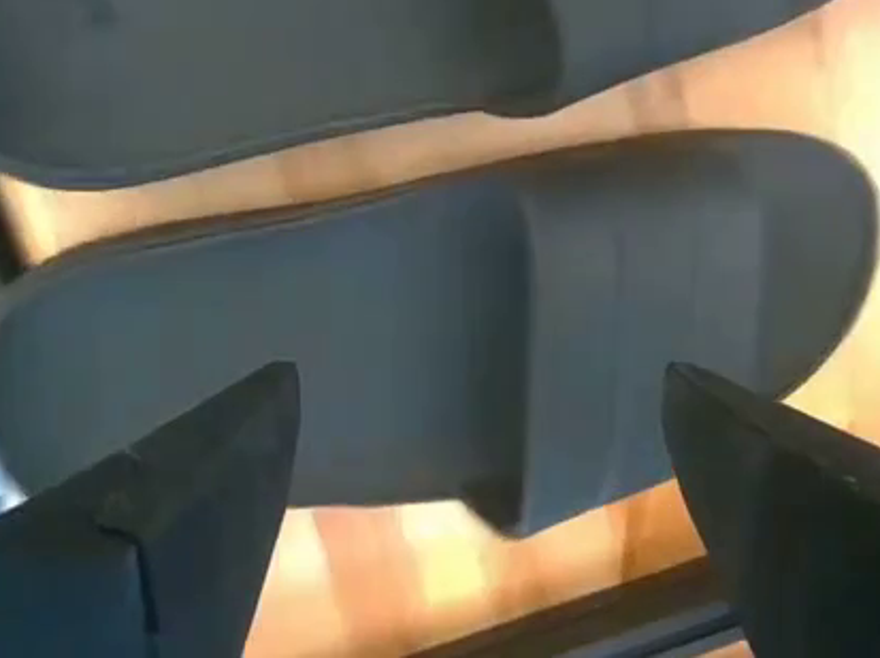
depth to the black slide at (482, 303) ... 194 millimetres
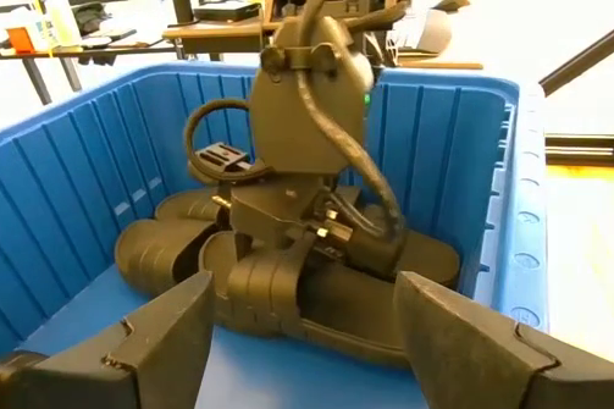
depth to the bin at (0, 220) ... 315 millimetres
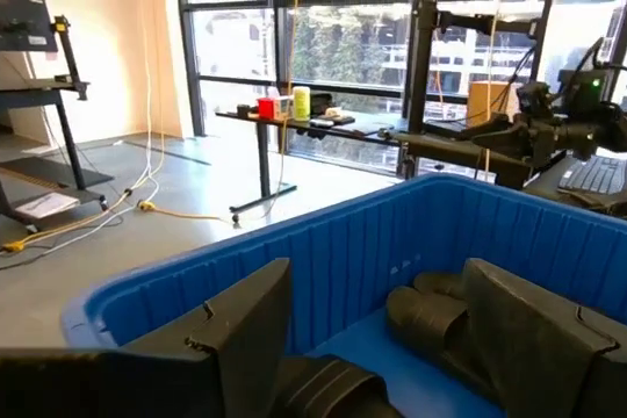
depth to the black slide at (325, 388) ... 391 millimetres
